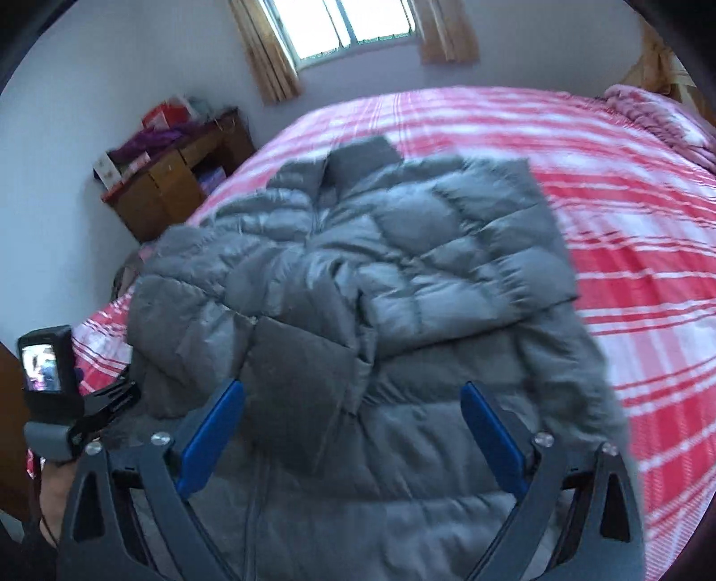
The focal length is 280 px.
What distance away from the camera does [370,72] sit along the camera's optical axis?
1.45 meters

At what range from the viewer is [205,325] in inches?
7.57

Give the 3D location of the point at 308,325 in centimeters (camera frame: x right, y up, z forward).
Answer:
(-2.7, -1.4, 17.8)

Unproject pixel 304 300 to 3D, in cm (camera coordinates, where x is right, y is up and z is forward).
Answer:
(-3.1, 0.2, 18.5)

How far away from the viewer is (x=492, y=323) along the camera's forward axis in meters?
0.15

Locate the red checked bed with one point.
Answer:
[627, 277]

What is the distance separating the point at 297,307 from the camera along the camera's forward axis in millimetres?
185

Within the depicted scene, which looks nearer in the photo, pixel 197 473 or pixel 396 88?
pixel 197 473

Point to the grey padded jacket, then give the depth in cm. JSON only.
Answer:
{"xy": [358, 286], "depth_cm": 19.9}

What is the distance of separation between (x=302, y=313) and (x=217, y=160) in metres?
2.06

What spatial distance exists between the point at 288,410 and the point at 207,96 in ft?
8.81

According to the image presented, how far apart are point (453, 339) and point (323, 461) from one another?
10.6cm

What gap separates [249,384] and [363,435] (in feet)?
0.27

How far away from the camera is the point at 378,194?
0.928ft

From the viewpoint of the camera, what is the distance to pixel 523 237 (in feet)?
0.56

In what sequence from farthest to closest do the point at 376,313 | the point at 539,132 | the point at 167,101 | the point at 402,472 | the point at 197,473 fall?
1. the point at 167,101
2. the point at 539,132
3. the point at 376,313
4. the point at 402,472
5. the point at 197,473

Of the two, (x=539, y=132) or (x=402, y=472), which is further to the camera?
(x=539, y=132)

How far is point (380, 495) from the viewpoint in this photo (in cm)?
12.2

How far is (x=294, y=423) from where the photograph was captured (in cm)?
15.4
